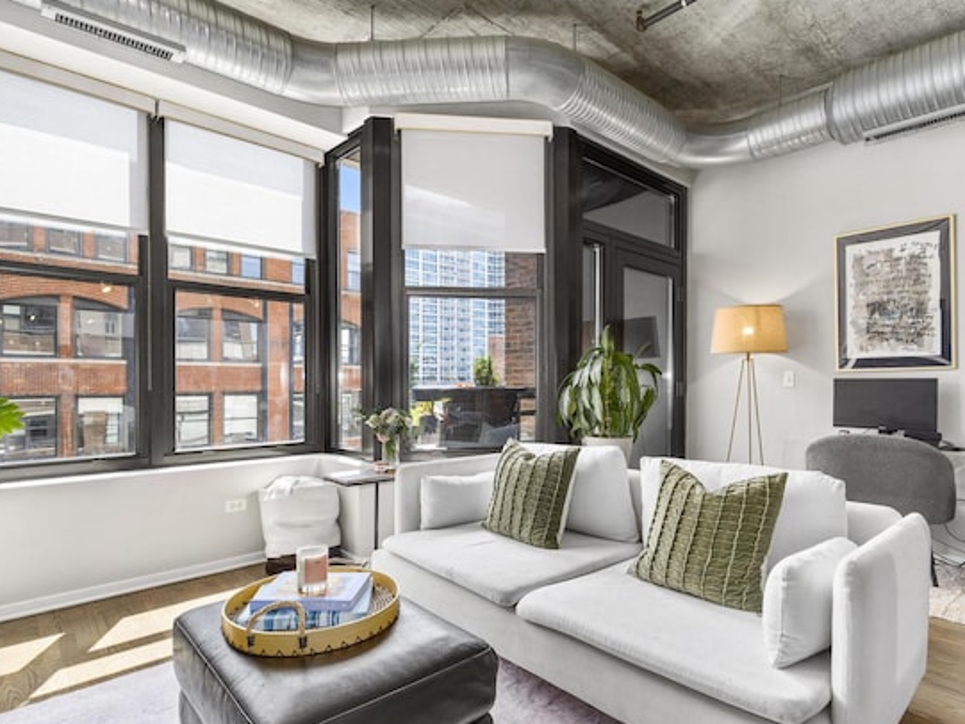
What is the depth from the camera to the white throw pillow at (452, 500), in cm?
291.8
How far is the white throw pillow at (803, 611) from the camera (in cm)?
154.2
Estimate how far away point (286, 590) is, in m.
1.759
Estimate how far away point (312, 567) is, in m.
1.773
